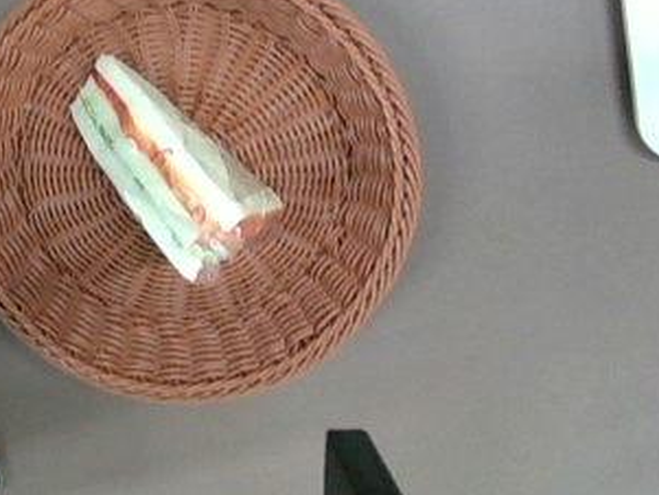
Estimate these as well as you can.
If I'm looking through this camera, how far away is the sandwich at column 169, row 169 (cm)? Just the number. 47.3
camera to the round brown wicker basket at column 329, row 62 distance pls
(Unit: cm) Just the number. 52.5
Which sits closer to the camera, the spot at column 25, row 474 or the spot at column 95, row 47, in this frame? spot at column 95, row 47
which is nearer, the spot at column 445, row 209 or the spot at column 88, row 99 spot at column 88, row 99
